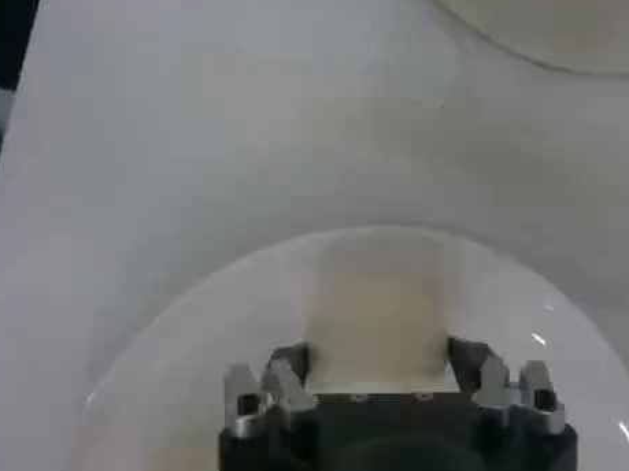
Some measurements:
In three-dimensional space, how far apart are the plate at column 180, row 359 and pixel column 62, row 86, in centimetres?

It's about 15.3 cm.

In three-dimensional space, how far apart are pixel column 529, row 212 and pixel column 129, row 445, in centimetres?

It's about 24.1 cm.

In three-dimensional space, how far apart are pixel column 356, row 10 and pixel column 276, row 39, in centimetres?

It's about 4.8 cm.

In three-dimensional space, how far apart are pixel column 510, row 171 and pixel column 420, row 243, in centimetres?

It's about 8.0 cm.

What's the range from the camera to the plate at column 180, row 359, in centimetres?

I'd estimate 21.8 cm.

